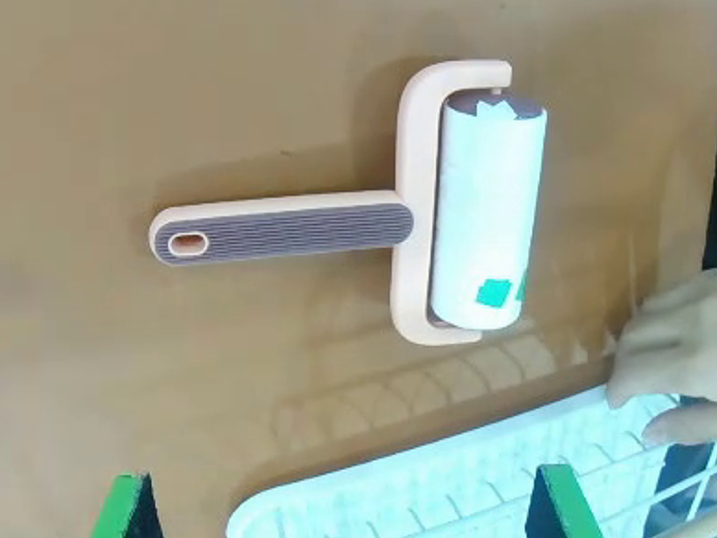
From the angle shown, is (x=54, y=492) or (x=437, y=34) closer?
(x=437, y=34)

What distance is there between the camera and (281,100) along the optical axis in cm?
27.8

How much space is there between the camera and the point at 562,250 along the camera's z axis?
361 mm

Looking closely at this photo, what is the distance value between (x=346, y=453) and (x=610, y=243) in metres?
0.20

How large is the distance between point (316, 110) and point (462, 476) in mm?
256

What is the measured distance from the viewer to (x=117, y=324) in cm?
29.9

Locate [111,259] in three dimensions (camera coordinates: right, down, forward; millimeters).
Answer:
(-110, -5, 285)

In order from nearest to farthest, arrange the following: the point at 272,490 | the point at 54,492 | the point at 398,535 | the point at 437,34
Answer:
the point at 437,34 → the point at 54,492 → the point at 272,490 → the point at 398,535

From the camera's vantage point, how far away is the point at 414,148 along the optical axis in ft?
0.95

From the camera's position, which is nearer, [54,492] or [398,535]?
[54,492]

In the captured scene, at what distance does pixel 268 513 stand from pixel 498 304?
0.606ft

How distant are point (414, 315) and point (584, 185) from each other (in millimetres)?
118

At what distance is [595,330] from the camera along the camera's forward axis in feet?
1.31

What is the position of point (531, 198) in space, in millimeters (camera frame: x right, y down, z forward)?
(78, -32, 297)

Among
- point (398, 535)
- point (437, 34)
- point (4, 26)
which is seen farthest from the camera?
point (398, 535)

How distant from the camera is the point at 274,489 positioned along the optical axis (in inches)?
14.47

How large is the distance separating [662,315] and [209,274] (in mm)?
235

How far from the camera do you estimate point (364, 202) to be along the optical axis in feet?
0.96

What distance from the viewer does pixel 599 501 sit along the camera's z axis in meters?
0.48

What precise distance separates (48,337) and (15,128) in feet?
0.33

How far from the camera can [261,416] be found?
0.35m

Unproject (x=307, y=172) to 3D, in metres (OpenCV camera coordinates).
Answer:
(-0.022, -0.043, 0.296)

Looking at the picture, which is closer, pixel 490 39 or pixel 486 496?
pixel 490 39
